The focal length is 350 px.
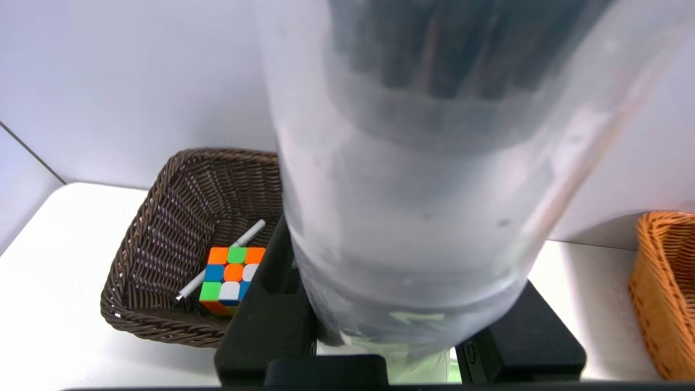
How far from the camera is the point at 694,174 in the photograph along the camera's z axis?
32.7 centimetres

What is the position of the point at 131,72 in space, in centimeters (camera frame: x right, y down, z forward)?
(-20.6, -11.7, 33.7)

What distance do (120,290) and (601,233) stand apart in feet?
1.707

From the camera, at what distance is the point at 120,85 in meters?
0.353

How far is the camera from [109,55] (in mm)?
326

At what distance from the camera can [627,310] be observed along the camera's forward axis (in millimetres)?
392

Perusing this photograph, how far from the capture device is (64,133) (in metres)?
0.426

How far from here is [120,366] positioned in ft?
1.179

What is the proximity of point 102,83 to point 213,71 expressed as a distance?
0.431 feet

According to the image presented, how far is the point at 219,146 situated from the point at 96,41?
0.478 ft

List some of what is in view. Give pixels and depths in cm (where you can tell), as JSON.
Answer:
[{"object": "cup", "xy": [424, 189]}, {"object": "brown basket", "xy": [136, 260], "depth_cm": 32.7}, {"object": "white pen", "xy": [247, 236], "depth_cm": 42.4}]

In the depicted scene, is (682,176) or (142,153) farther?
(142,153)

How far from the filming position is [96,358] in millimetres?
365

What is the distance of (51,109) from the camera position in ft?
1.302

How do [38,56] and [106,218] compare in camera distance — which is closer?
[38,56]

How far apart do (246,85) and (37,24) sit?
194 millimetres

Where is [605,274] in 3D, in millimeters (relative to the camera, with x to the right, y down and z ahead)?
(314, 98, 416)

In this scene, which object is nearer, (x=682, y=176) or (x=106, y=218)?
(x=682, y=176)
